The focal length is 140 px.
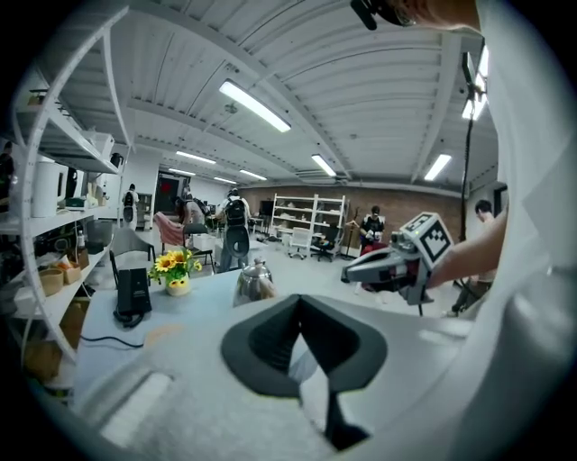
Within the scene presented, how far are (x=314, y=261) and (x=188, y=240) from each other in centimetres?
290.9

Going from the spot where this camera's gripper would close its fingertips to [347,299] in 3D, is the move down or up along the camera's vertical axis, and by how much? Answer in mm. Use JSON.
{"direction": "down", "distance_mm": 1047}

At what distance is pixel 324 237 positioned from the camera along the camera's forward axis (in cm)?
428.2

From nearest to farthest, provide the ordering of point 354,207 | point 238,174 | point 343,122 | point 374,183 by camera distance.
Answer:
point 343,122 → point 374,183 → point 354,207 → point 238,174

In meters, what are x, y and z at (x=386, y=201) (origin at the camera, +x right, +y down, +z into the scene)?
(2.824, -0.856, 3.734)

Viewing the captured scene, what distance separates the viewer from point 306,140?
2.746 m

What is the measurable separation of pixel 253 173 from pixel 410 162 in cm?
486.2

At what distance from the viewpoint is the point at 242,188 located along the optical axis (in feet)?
18.517

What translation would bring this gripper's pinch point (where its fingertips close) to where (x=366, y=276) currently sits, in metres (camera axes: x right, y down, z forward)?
(0.111, 0.028, 0.097)

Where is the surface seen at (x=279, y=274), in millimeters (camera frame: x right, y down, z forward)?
(-298, 881, 2534)

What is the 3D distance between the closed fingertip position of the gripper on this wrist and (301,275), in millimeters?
2663

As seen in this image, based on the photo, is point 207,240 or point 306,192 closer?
point 207,240

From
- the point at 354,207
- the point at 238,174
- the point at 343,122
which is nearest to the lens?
the point at 343,122

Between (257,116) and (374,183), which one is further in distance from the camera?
(374,183)

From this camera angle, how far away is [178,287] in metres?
0.408

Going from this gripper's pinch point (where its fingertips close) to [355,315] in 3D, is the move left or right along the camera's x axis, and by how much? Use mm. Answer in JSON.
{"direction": "right", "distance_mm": 27}

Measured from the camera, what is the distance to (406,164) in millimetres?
2658

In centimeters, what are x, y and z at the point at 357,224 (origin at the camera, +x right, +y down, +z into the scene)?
(191.1, -12.4, 397.7)

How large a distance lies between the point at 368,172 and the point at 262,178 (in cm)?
370.7

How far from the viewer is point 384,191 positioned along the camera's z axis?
3771 millimetres

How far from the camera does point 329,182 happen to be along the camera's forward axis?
4.509 m

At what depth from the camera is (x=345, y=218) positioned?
170.02 inches

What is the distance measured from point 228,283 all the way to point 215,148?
4.331 m

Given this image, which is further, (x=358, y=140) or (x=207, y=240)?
(x=358, y=140)

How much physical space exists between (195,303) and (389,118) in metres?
2.965

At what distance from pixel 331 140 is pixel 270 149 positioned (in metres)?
1.726

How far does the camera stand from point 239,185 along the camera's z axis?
5.319 meters
